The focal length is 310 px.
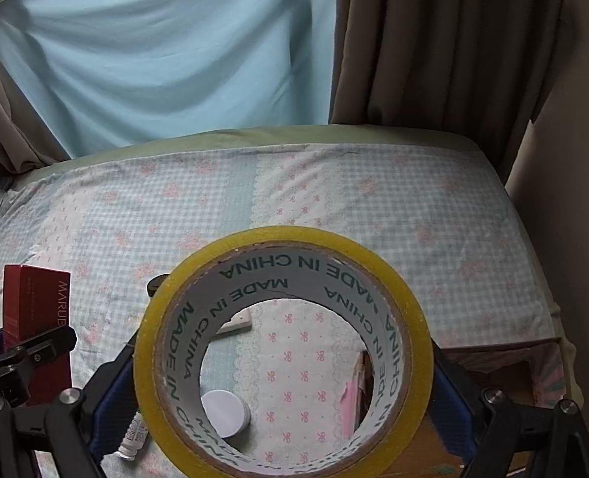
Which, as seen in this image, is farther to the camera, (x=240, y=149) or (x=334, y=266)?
(x=240, y=149)

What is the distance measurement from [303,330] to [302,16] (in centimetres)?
80.5

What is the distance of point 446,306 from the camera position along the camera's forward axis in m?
0.45

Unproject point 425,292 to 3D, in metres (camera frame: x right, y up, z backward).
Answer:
(0.216, -0.087, -0.463)

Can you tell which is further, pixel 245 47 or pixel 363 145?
pixel 245 47

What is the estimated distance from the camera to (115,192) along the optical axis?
65.1 cm

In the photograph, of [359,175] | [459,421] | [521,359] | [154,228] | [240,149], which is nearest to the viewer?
[459,421]

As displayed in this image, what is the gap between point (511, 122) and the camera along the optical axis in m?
0.63

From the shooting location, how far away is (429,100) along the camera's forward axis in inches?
27.58

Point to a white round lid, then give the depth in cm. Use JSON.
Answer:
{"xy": [226, 413], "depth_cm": 34.5}

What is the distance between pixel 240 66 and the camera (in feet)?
2.66

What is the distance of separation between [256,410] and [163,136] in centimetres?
96.8

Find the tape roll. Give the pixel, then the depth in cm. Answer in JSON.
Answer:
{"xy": [282, 359], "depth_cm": 42.3}

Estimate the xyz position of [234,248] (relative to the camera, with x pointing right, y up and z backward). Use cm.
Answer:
(-2.1, -0.3, -10.7)

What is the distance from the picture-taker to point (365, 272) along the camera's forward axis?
102 millimetres

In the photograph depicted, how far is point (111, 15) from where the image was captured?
0.60m

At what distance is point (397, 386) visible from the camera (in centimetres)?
8.2

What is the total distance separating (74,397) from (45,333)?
0.381 ft

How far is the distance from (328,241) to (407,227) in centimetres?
47.5
